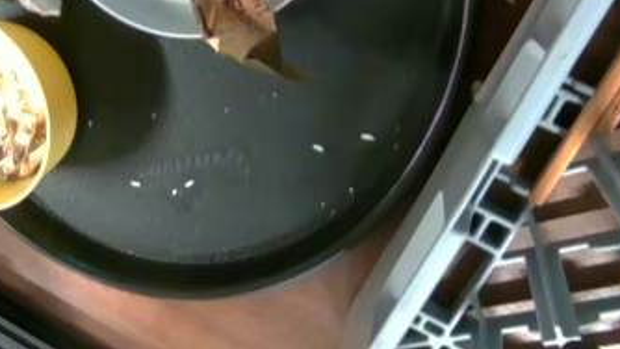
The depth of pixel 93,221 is 0.392 m.
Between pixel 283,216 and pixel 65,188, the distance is 0.152 m.
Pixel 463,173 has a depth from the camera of 0.242 m.
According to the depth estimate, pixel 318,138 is 0.335 m from the camera.
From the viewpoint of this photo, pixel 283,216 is 0.356 m away.
